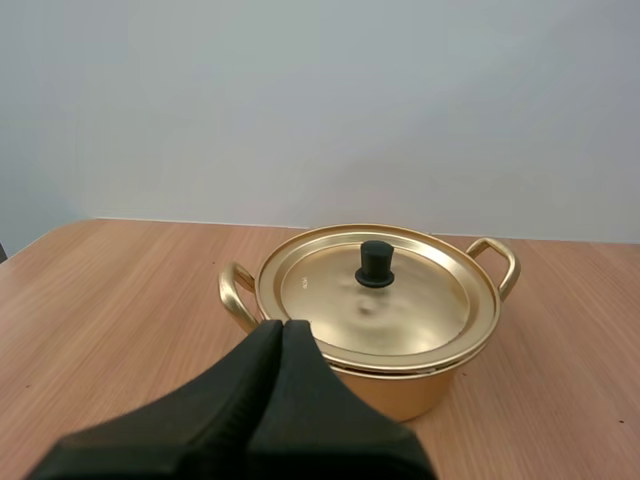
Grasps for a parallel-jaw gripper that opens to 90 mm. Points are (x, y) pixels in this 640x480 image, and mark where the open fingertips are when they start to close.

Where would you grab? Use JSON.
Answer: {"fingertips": [[204, 324], [257, 311]]}

